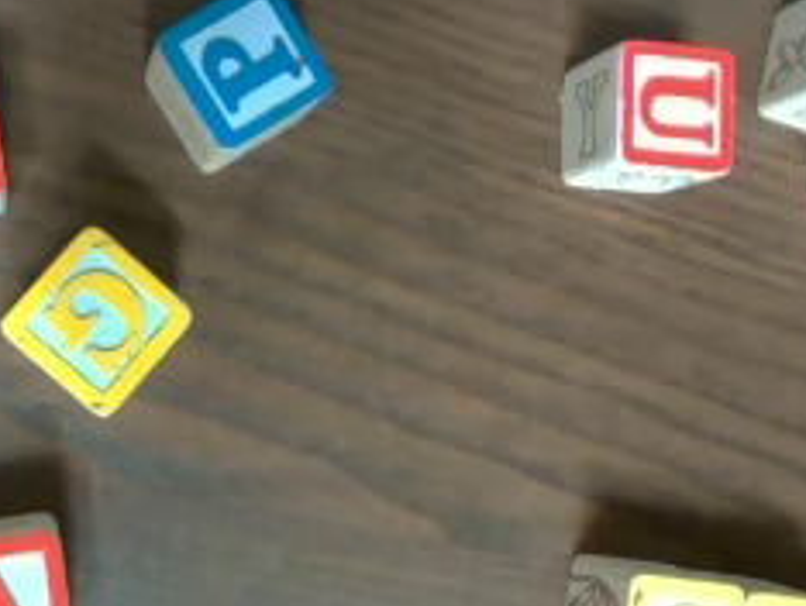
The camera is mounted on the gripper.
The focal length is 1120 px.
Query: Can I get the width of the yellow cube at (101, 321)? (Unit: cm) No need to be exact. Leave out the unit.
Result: 3
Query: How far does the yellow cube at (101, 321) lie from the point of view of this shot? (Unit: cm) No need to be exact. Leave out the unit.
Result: 24
